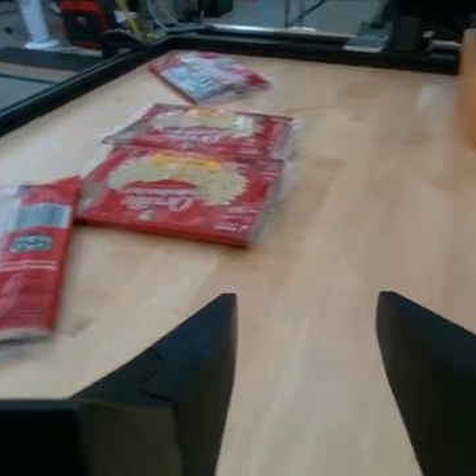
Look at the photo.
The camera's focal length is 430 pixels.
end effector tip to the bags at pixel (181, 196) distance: 9.5 in
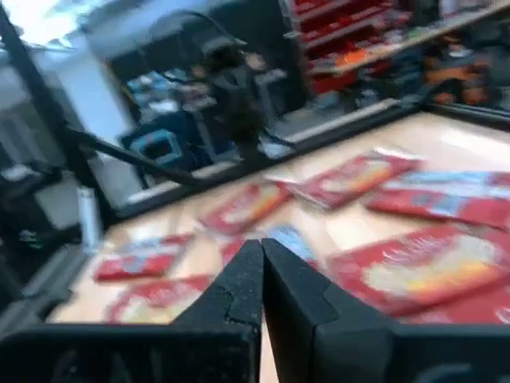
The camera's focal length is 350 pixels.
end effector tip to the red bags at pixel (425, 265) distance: 10.1 in
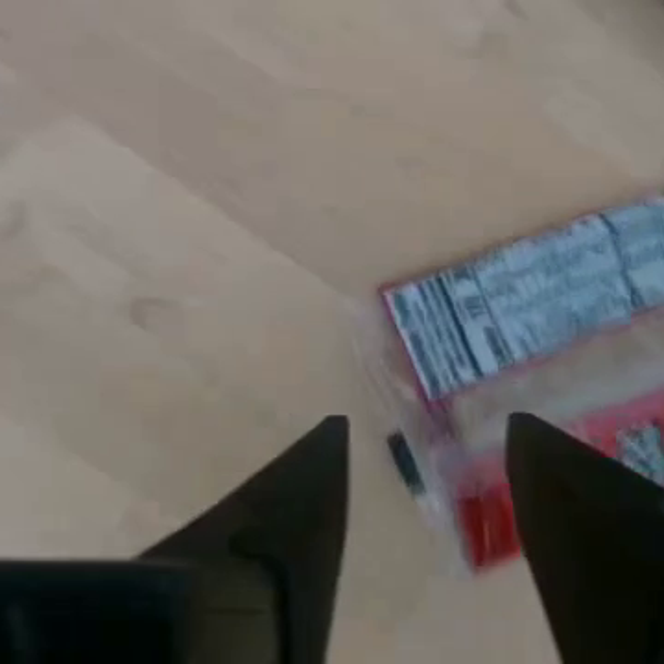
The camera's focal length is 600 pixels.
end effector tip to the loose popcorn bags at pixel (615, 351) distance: 4.9 in
